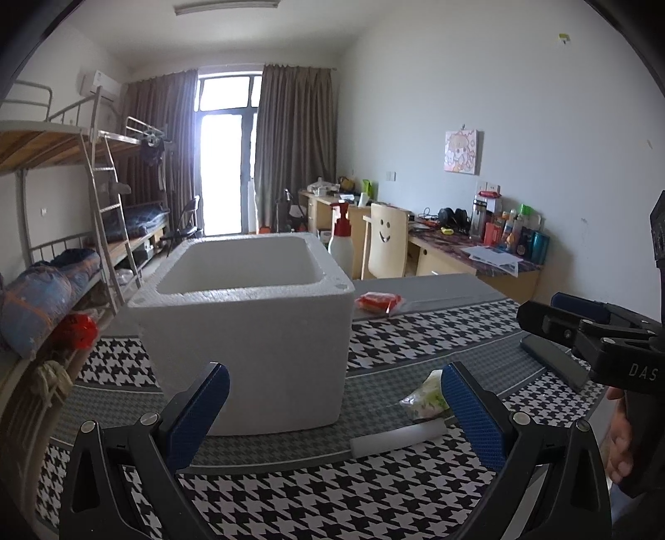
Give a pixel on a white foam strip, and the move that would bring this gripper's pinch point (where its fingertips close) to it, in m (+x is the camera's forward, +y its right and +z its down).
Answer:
(395, 438), offset (0.092, 0.062, 0.116)

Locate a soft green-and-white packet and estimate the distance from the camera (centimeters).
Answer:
(424, 396), 25.4 centimeters

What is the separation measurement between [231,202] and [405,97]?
2780 millimetres

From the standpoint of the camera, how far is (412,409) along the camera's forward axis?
24.7 centimetres

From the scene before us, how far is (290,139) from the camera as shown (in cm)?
317.9

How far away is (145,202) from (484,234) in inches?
156.84

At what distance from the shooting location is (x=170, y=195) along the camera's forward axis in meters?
2.813

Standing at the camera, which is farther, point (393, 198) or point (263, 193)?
point (263, 193)

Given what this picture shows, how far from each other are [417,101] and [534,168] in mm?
1212

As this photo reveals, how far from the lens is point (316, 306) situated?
0.570 feet

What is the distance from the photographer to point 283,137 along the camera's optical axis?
3121 millimetres

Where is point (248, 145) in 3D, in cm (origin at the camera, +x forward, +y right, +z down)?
(314.4, -124.4, -209.5)

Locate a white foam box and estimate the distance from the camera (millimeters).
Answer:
[249,324], 166 millimeters

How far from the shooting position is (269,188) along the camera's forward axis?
3.355 m

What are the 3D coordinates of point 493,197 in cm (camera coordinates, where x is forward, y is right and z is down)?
(111.2, 84.9, -49.1)

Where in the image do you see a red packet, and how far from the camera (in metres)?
(376,301), 0.464 metres

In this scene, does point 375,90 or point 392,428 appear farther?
point 375,90

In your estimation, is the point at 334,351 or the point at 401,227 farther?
the point at 401,227

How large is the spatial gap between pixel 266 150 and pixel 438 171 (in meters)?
2.555

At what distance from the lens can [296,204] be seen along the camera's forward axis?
3191 millimetres

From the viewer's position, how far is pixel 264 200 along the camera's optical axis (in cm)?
340.5
